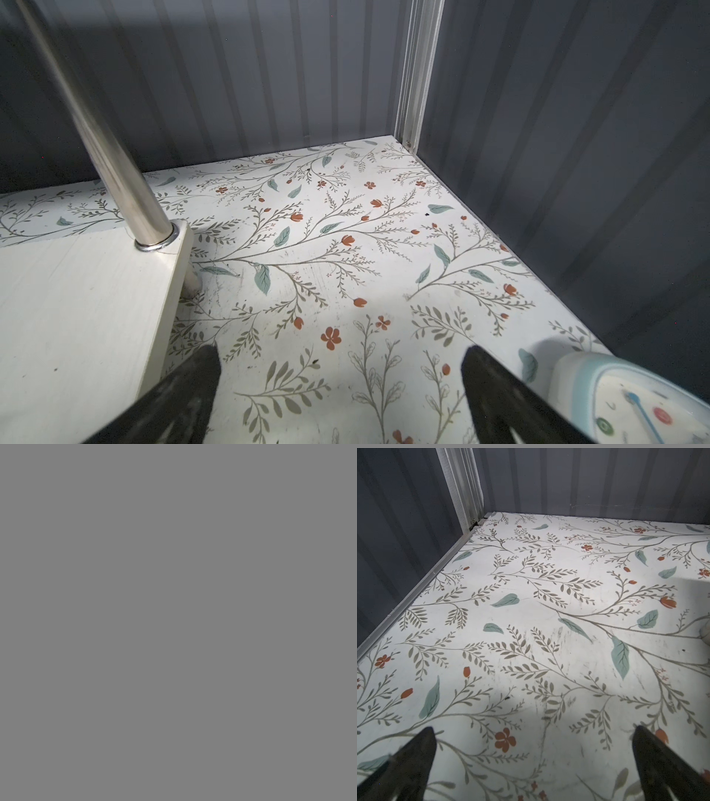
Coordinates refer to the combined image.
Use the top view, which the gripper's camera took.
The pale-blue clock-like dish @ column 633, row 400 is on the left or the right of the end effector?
right

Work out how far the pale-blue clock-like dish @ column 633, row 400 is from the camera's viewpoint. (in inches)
5.9

